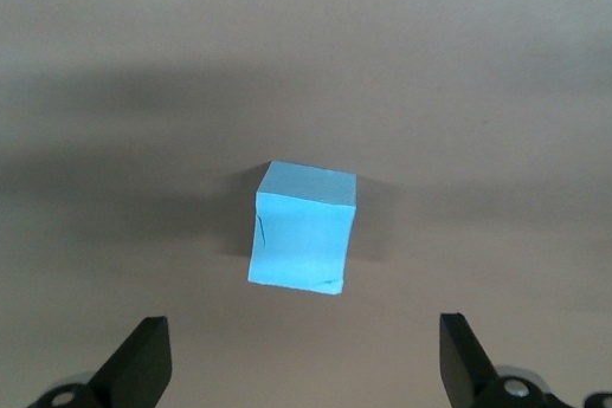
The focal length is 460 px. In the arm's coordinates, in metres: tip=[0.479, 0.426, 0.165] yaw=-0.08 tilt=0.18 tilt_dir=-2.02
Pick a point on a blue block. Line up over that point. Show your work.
Blue block: pixel (304, 202)
Spot straight below the gripper: (326, 210)
Offset right in the image: about -0.012 m
Offset up in the image: about 0.005 m
Image right, in the arm's axes = (cos(yaw), sin(yaw)) = (cos(-0.08), sin(-0.08)) = (0.997, -0.080)
Image up, in the arm's axes = (-sin(yaw), cos(yaw)) = (0.080, 0.997)
Move = offset right * image right + offset up * image up = -0.012 * (0.997, -0.080) + 0.005 * (0.080, 0.997) = (-0.012, 0.006) m
Goal = tip + move = (0.479, 0.426) + (-0.012, 0.006) = (0.467, 0.432) m
Length of the move = sqrt((-0.012)^2 + 0.006^2) = 0.013 m
Lined up to begin with (within 0.02 m)? 0.013 < 0.02, so yes
